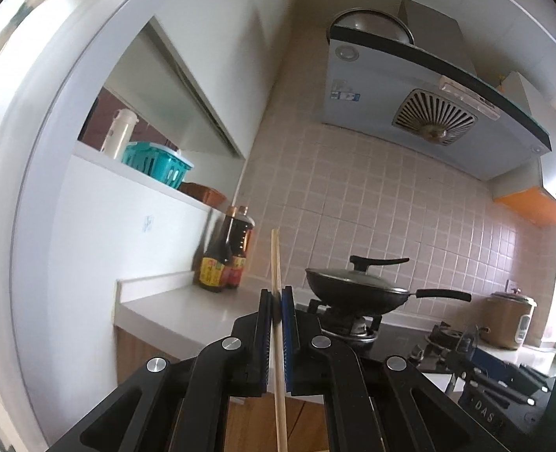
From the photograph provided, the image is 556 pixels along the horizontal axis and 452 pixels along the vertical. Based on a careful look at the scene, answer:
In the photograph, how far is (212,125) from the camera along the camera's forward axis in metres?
0.697

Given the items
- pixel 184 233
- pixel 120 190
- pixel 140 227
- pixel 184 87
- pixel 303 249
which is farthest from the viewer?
pixel 303 249

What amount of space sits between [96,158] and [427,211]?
3.635 ft

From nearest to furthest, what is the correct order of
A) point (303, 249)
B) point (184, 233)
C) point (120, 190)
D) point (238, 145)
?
point (120, 190)
point (184, 233)
point (238, 145)
point (303, 249)

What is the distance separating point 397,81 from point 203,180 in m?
0.835

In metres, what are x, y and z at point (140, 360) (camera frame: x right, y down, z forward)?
(-0.275, 0.263, 0.366)

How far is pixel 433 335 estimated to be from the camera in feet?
1.963

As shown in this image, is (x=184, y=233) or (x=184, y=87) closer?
(x=184, y=87)

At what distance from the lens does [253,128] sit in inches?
37.05

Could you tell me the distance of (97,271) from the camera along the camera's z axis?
1.047 feet

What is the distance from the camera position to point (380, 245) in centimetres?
90.6

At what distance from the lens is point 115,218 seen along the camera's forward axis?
0.347 metres

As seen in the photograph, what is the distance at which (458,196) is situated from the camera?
2.912ft

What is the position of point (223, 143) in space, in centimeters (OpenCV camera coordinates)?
(-19.8, -30.3, 83.2)

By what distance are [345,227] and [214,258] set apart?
20.45 inches

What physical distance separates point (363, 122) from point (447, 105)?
38.2 centimetres

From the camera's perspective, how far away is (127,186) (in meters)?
0.360

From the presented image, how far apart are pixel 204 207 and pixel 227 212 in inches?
2.90

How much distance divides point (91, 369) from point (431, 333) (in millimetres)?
913

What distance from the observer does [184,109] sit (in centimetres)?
60.6

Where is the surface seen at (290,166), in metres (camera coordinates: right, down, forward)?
(0.053, -0.246, 0.974)

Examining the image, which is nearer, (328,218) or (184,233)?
(184,233)

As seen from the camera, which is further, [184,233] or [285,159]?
[285,159]
